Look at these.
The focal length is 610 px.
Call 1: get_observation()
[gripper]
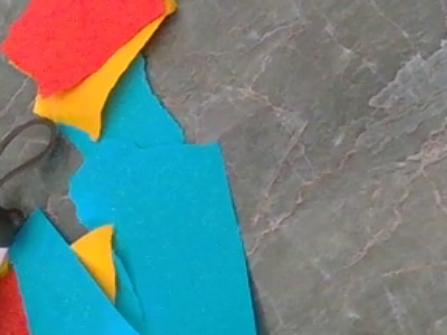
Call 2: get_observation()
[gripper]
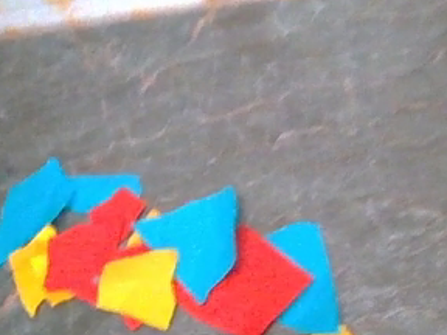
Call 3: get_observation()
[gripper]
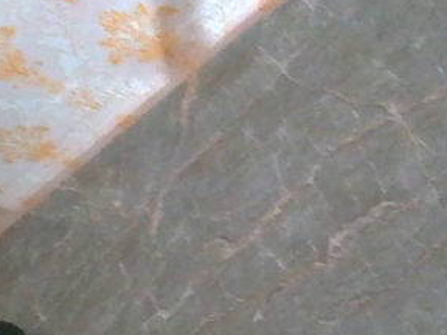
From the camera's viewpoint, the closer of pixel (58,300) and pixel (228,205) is pixel (228,205).
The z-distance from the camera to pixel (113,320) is 36.8 cm.
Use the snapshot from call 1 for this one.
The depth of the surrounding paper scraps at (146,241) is 21.0 cm.
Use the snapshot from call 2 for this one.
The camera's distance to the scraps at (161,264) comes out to 38.8 cm.
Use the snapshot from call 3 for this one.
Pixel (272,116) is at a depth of 32.0 cm.
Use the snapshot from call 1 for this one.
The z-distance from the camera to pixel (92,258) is 21.9 cm.
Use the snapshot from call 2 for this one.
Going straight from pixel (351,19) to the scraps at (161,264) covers 24.3 cm.
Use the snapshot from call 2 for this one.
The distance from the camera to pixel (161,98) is 49.1 cm.
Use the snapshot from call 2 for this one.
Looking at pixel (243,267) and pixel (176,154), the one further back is pixel (176,154).
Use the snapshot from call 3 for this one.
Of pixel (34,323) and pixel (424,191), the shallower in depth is pixel (424,191).
